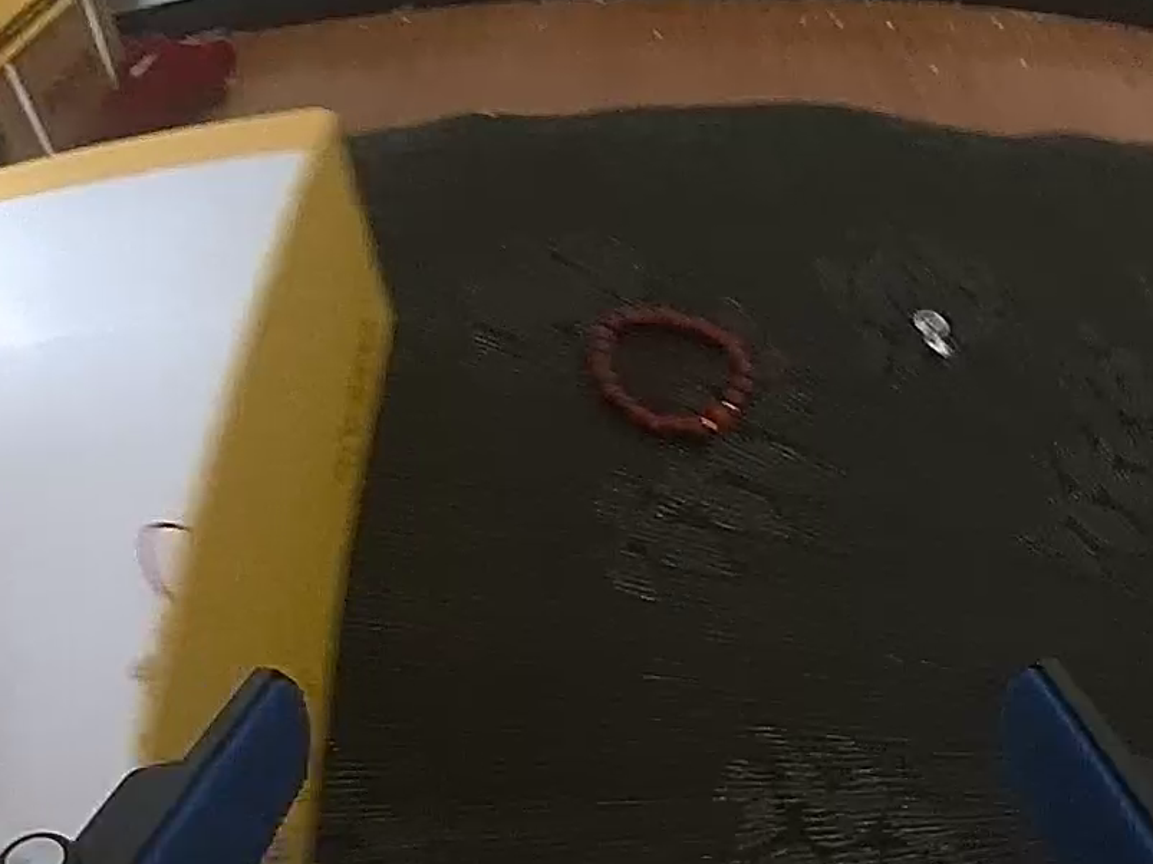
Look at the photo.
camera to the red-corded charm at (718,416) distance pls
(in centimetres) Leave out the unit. 33.6
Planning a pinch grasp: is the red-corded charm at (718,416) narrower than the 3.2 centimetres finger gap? no
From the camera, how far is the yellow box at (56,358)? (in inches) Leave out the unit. 14.2
